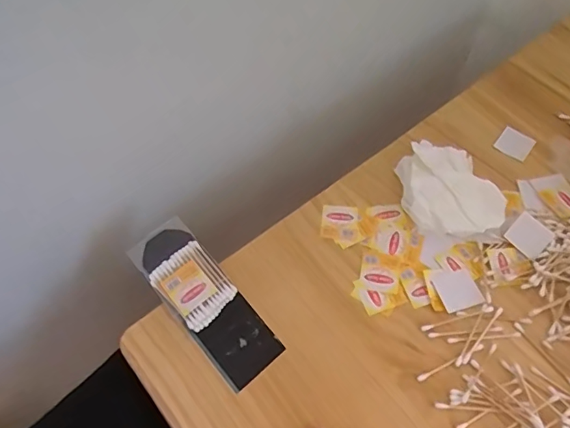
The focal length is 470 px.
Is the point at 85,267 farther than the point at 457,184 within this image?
Yes

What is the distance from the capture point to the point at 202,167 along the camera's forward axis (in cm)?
62.0

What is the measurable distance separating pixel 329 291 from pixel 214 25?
1.018ft

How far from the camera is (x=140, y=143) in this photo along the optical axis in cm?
52.4

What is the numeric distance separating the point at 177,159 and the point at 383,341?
1.054 feet

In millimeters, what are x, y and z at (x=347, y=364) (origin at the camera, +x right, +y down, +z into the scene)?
(57, 138, 435)

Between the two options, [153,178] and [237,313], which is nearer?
[237,313]

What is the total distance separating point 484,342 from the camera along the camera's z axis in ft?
1.463

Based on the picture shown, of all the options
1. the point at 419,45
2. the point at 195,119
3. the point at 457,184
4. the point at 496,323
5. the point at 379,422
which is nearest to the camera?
the point at 379,422

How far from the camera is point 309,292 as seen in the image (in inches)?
18.68

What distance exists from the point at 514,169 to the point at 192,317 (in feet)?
1.343

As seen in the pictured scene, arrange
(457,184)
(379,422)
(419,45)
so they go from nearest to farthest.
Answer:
(379,422)
(457,184)
(419,45)

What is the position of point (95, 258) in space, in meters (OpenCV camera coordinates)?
(-0.240, 0.057, 0.599)

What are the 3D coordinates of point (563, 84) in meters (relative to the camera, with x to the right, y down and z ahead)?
(0.370, -0.172, 0.629)

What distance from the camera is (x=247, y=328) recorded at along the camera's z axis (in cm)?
45.3

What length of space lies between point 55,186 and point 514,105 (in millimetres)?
560

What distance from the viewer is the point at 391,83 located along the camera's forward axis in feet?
2.978

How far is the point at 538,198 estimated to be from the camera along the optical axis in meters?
0.534

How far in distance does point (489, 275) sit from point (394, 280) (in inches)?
3.87

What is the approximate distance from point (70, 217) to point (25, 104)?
195mm

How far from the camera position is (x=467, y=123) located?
0.599 meters

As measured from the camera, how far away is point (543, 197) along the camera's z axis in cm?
53.8

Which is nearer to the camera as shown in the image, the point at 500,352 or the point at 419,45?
the point at 500,352
